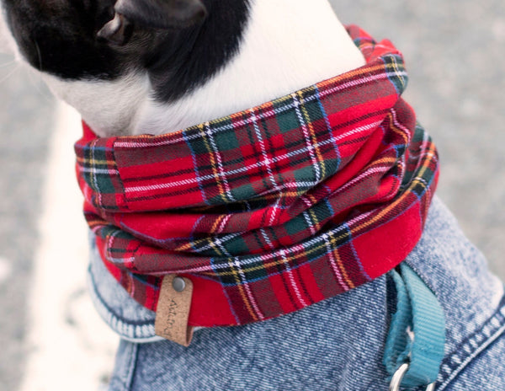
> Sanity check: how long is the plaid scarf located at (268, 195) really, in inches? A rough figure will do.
Around 6 inches.
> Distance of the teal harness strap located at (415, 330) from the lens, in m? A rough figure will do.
Around 0.39 metres.
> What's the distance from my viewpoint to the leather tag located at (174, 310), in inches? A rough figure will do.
Around 16 inches.
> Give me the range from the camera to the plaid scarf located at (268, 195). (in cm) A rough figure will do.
Around 40 centimetres.
